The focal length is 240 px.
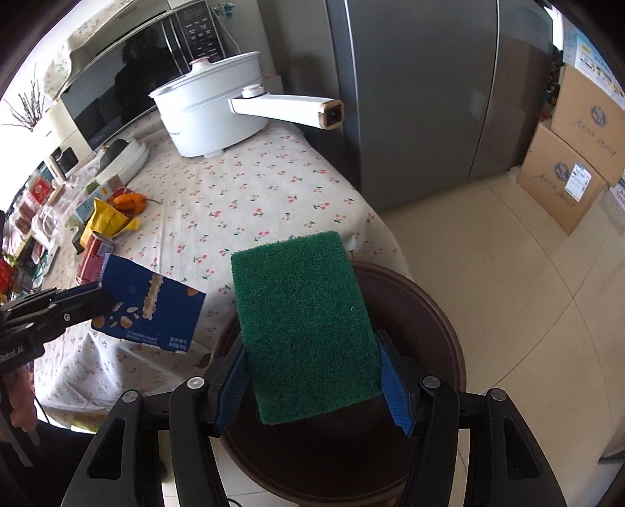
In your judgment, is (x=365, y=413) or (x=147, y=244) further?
(x=365, y=413)

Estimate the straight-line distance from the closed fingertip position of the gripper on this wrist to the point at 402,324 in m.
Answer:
0.184

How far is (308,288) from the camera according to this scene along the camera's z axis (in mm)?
112

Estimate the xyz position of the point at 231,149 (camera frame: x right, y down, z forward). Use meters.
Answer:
(-0.159, -0.243, 0.401)

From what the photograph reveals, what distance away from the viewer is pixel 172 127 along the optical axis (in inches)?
13.10

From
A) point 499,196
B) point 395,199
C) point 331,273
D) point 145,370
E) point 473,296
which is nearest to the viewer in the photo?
point 331,273

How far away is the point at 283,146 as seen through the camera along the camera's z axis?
0.374 m

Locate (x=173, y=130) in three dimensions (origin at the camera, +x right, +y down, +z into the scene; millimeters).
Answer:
(-268, -275, 340)

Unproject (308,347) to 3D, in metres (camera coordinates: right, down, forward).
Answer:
(-0.002, 0.032, 0.101)

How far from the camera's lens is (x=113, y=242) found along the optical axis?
31.1 cm

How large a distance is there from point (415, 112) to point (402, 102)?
4.5 cm

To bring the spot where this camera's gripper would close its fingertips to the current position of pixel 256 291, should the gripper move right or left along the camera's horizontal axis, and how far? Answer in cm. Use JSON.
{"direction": "left", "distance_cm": 2.8}

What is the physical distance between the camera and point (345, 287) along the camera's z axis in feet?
0.369

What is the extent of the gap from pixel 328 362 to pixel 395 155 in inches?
19.40

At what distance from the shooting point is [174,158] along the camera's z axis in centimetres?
43.7

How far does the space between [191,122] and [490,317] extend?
2.461 feet

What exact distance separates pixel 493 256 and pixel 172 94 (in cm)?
82.1

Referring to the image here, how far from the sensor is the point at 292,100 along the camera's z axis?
0.819ft

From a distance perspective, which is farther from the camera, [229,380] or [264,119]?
[264,119]

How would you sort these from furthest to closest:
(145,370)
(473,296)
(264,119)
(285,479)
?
(473,296) > (264,119) > (145,370) > (285,479)

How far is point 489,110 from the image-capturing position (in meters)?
0.402

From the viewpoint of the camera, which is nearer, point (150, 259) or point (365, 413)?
point (150, 259)

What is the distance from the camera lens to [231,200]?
30.6 cm

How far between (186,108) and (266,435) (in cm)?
51.3

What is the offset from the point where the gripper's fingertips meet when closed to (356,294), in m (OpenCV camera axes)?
(0.019, -0.027, -0.018)

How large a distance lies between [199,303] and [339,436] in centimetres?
38.7

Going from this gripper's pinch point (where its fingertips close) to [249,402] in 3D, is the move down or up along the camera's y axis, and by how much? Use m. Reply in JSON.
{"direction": "down", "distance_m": 0.125}
